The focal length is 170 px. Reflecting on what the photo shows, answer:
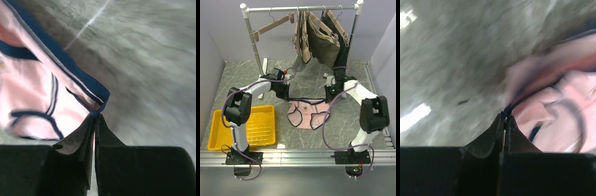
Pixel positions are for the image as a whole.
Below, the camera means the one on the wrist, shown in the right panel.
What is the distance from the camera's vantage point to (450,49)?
0.494ft

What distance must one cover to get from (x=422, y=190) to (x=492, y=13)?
14.9cm

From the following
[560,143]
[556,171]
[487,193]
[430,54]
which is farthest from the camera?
[560,143]

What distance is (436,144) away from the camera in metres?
0.183

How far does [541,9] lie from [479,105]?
0.113 m

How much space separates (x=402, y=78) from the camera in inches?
5.83

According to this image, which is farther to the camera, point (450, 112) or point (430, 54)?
point (450, 112)

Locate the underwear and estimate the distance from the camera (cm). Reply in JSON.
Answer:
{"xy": [585, 100], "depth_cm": 21.4}

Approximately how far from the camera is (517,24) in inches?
6.30

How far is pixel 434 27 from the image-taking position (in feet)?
0.461

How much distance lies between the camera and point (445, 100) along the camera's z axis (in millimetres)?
168

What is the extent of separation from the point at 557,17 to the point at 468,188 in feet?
0.583

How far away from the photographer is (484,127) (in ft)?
0.637

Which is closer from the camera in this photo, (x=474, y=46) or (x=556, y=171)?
(x=556, y=171)

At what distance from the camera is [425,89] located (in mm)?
157

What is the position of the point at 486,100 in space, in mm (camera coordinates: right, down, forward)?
(-12, 2, 182)

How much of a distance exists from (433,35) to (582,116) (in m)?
0.202

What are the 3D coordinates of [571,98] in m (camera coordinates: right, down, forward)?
(0.090, 0.001, 0.204)
